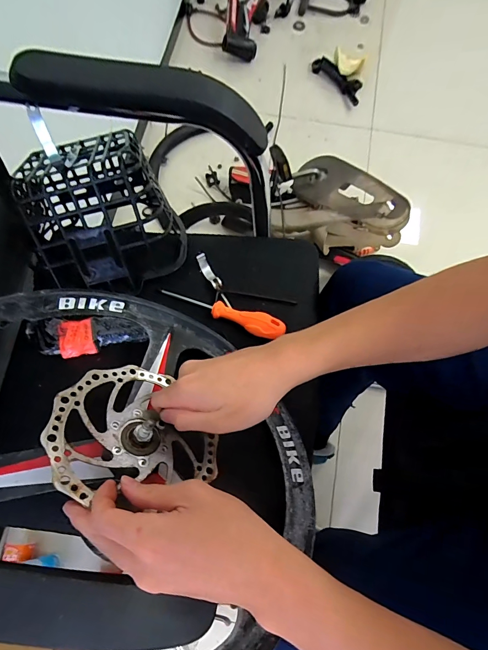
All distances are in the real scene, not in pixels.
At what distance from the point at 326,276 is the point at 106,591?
3.376 ft

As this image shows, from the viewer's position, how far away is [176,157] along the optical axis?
123.4cm

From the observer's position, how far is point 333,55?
1499mm

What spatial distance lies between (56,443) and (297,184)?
997mm

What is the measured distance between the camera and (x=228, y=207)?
1.09 meters

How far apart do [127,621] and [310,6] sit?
1.99m

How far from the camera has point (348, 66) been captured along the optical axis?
1518mm

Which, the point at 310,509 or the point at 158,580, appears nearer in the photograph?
the point at 158,580

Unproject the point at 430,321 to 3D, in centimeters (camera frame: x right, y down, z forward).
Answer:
(14.8, 0.4, 29.2)

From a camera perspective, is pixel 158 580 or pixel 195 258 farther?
pixel 195 258

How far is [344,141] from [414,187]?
37.8cm

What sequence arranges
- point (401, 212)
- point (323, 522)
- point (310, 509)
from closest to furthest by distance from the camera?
point (310, 509), point (323, 522), point (401, 212)

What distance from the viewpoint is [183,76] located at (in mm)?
418

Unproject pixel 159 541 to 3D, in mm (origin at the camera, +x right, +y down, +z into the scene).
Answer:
(-51, 130, 178)

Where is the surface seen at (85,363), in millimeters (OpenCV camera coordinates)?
(-232, 62, 481)

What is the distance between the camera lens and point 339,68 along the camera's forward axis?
59.90 inches

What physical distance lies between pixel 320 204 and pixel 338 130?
53.2 centimetres

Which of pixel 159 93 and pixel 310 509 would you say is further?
pixel 159 93

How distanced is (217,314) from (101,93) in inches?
10.51

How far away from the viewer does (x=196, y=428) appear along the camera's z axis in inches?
10.84

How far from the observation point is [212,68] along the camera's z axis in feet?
5.11

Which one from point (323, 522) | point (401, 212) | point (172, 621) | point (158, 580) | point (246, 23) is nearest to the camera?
point (158, 580)

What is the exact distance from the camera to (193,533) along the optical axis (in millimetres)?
187
